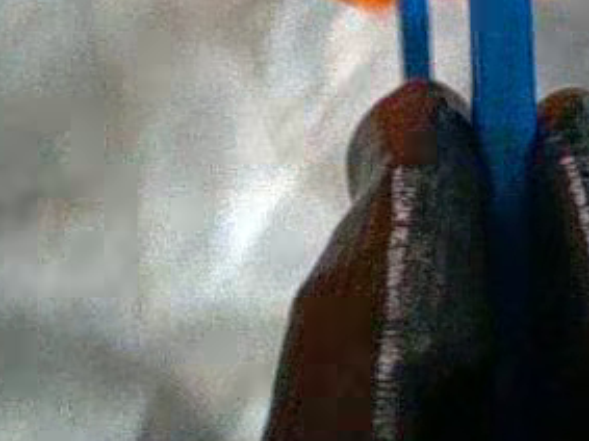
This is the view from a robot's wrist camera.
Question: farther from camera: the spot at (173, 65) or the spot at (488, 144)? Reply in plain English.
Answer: Out of the spot at (173, 65) and the spot at (488, 144), the one further from the camera is the spot at (173, 65).

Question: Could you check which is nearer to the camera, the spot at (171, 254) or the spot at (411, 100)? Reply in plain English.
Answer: Between the spot at (171, 254) and the spot at (411, 100), the one closer to the camera is the spot at (411, 100).

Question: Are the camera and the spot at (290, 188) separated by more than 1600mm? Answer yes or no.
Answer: No.

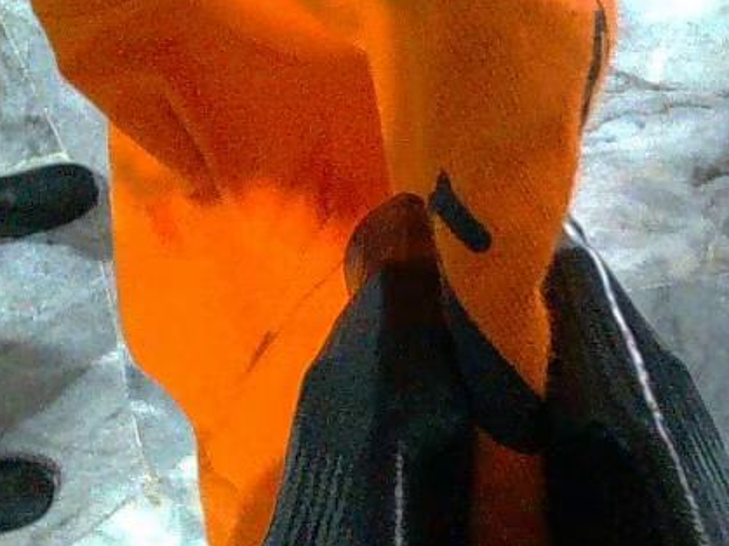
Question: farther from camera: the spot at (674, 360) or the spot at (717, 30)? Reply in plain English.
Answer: Out of the spot at (674, 360) and the spot at (717, 30), the one further from the camera is the spot at (717, 30).

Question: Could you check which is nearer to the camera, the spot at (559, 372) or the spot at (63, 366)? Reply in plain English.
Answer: Between the spot at (559, 372) and the spot at (63, 366), the one closer to the camera is the spot at (559, 372).

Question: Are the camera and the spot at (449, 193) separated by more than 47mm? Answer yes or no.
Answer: Yes.

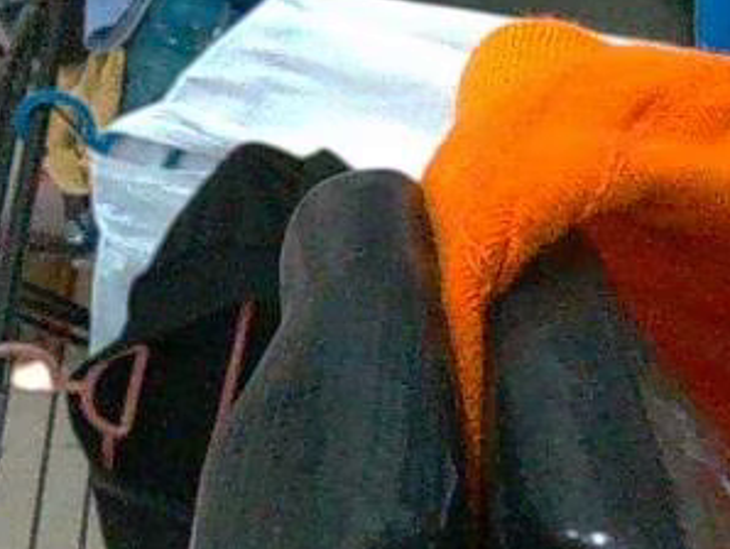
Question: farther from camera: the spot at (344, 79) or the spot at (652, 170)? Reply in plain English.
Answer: Out of the spot at (344, 79) and the spot at (652, 170), the one further from the camera is the spot at (344, 79).

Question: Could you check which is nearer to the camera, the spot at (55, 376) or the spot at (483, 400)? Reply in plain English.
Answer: Between the spot at (55, 376) and the spot at (483, 400), the one closer to the camera is the spot at (483, 400).

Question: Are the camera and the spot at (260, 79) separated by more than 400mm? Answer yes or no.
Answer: Yes.

